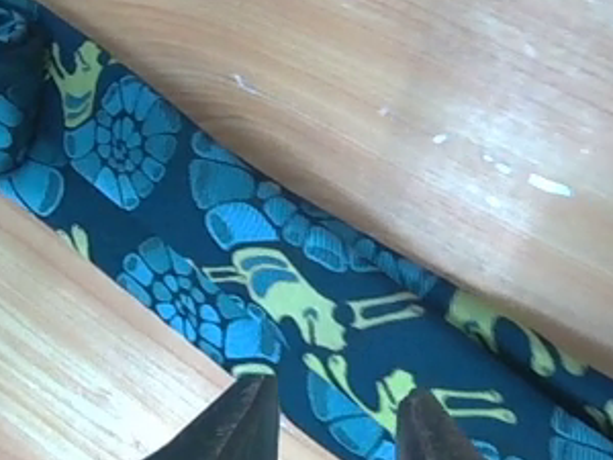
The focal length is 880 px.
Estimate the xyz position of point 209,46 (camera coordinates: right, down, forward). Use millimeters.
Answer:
(-23, -45, 221)

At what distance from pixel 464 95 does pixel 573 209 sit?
34 mm

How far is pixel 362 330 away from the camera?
201mm

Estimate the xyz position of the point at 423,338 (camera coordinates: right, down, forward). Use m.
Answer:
(0.027, 0.024, 0.195)

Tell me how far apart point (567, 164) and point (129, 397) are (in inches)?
5.94

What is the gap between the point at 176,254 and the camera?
0.229 metres

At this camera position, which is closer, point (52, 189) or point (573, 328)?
point (573, 328)

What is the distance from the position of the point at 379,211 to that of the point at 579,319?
52mm

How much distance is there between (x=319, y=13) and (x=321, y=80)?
0.049 ft

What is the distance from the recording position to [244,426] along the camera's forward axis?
0.118 m

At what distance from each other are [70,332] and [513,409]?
146 mm

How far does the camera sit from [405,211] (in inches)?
8.00

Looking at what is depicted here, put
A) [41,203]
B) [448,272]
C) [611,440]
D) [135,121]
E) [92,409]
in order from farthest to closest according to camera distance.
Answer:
1. [92,409]
2. [41,203]
3. [135,121]
4. [448,272]
5. [611,440]

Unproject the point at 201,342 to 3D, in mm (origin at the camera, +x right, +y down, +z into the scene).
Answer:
(-28, 30, 235)

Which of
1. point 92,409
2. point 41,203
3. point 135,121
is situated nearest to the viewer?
point 135,121

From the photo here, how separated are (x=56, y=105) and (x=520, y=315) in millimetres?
132

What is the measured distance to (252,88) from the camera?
217 millimetres

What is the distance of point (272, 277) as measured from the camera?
0.212 metres

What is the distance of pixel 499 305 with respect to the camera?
196 millimetres

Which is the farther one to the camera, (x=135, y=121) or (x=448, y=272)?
(x=135, y=121)

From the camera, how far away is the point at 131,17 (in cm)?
23.1

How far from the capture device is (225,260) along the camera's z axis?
219 mm
